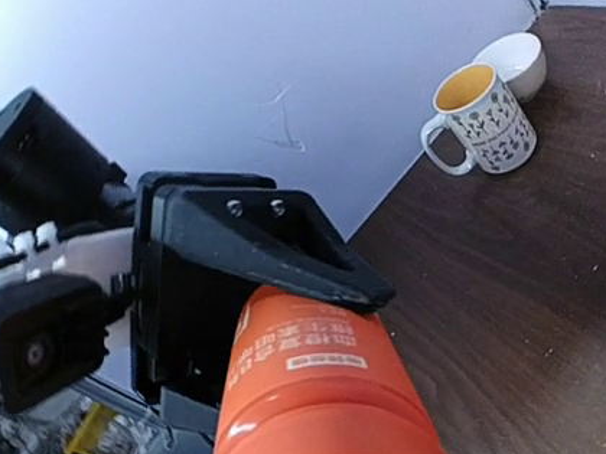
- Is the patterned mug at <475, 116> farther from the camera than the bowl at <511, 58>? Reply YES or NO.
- NO
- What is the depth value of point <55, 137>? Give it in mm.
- Seen from the camera, point <55, 137> lies at a depth of 208 mm.
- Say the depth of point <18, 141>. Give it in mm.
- Point <18, 141> has a depth from the camera of 191 mm.
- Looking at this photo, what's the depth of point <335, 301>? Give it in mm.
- The camera's distance to point <335, 301> comes out to 140 mm.
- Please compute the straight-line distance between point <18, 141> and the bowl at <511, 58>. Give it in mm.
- Measured in 3D, the distance from point <18, 141> to the bowl at <511, 58> is 643 mm.
